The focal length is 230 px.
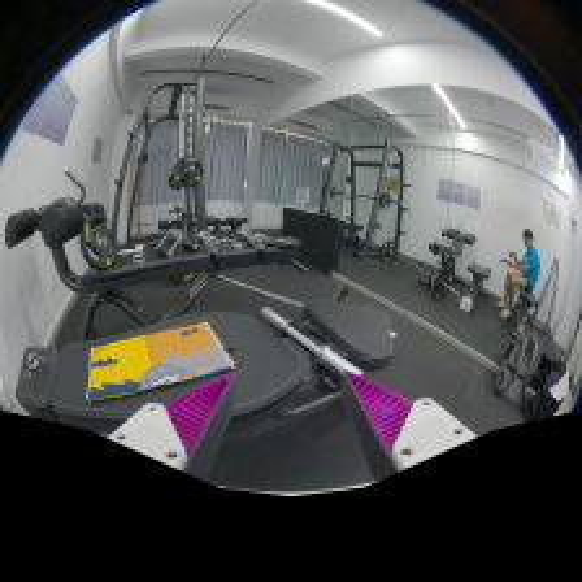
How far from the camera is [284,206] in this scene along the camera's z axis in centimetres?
537.8

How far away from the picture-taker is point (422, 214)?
406.7cm

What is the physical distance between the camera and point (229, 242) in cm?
113.4

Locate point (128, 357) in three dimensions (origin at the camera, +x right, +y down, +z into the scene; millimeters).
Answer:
(-386, 159, 417)

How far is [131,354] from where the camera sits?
1.399 ft

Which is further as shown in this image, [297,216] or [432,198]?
[432,198]

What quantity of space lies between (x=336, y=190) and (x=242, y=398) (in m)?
5.568

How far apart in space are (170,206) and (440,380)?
500.3cm

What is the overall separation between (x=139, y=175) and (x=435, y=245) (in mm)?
4696

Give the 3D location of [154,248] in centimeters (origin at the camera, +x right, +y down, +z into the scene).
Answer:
(-71.5, -22.0, 102.2)

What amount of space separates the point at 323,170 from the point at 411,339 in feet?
17.370

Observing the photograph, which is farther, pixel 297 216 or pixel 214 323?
pixel 297 216

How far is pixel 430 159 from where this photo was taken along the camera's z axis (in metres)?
3.554

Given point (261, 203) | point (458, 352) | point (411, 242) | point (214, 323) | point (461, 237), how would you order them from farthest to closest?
1. point (261, 203)
2. point (411, 242)
3. point (461, 237)
4. point (458, 352)
5. point (214, 323)

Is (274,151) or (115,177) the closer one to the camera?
(115,177)

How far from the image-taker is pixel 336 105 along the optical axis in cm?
351.4

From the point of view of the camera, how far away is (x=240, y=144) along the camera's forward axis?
418.1cm

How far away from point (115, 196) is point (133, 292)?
1013mm

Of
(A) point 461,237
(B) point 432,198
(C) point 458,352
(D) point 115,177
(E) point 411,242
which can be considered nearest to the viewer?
(C) point 458,352

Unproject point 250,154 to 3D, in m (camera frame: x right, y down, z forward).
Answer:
(-0.894, -2.987, 4.322)

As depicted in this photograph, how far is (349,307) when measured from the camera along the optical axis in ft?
2.730

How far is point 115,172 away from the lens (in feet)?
8.252

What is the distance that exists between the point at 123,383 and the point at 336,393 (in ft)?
2.490
